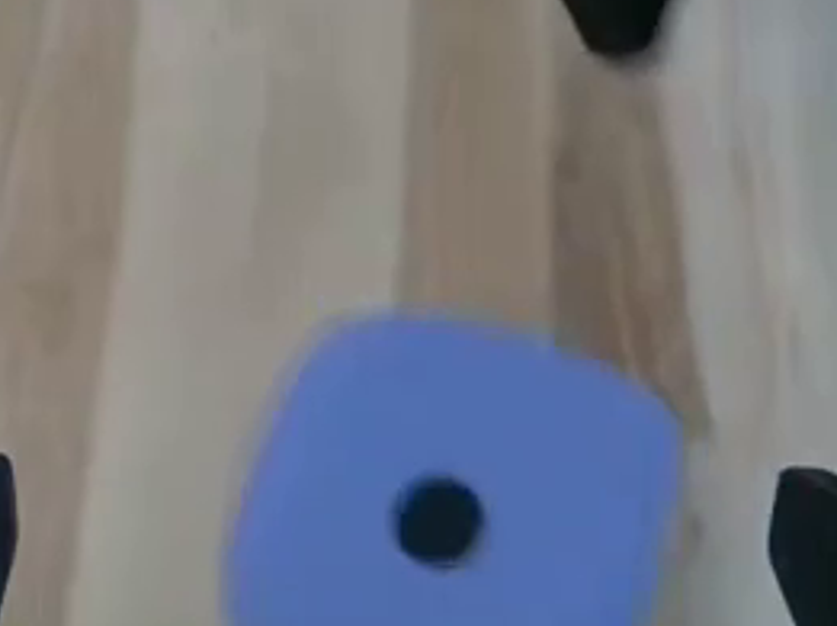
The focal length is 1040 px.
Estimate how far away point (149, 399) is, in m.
0.30
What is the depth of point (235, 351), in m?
0.30
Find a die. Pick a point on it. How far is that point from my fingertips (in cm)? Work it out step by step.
Where the fingertips would meet: pixel (399, 504), depth ≈ 10.9 cm
Die: pixel (456, 540), depth ≈ 19.1 cm
Ahead = object depth − fingertip depth = 19.1 − 10.9 = 8.2 cm
Right of the fingertips ≈ 1.9 cm
Down from the fingertips ≈ 2.1 cm
Total distance = √(ahead² + right² + down²) = √(8.2² + 1.9² + 2.1²) = 8.7 cm
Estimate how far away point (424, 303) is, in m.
0.29
